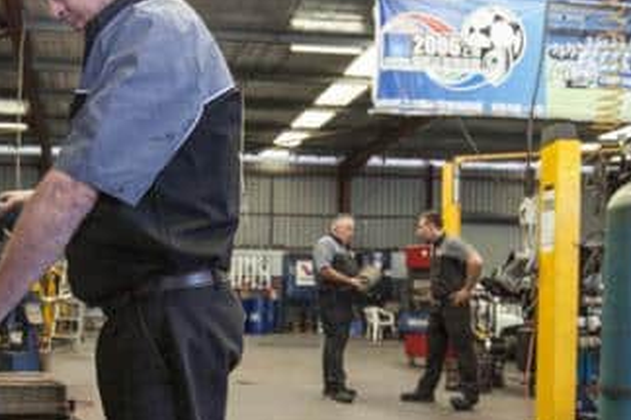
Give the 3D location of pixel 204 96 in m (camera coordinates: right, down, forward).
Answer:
(-0.19, -0.18, 1.24)

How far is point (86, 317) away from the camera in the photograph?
1504cm

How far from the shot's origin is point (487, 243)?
1976cm

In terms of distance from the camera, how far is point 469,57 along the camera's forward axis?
263 inches

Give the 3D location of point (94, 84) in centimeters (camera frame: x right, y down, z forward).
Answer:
(-37, -21, 121)

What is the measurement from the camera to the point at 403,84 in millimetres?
6485

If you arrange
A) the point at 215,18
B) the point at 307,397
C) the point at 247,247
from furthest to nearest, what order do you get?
the point at 247,247
the point at 215,18
the point at 307,397

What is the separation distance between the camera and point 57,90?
1296cm

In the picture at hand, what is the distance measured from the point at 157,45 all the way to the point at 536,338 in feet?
18.1

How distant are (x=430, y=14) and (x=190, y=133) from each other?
566 cm

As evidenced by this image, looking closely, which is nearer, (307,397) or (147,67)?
(147,67)

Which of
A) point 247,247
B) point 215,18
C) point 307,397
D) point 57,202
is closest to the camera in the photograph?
point 57,202

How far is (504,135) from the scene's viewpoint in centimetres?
1758

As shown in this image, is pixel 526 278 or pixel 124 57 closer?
pixel 124 57

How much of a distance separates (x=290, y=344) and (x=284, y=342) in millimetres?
508

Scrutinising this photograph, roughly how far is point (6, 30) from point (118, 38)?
29.2 ft

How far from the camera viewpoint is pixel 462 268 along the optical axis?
6.21 metres

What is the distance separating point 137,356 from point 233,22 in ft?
32.0

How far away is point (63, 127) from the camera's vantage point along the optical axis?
50.0 feet

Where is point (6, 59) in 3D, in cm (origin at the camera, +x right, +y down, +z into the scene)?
(-477, -236, 1102)

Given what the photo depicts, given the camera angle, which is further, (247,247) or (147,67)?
(247,247)

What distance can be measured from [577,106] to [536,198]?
1278 mm

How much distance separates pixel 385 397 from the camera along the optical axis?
6654 millimetres
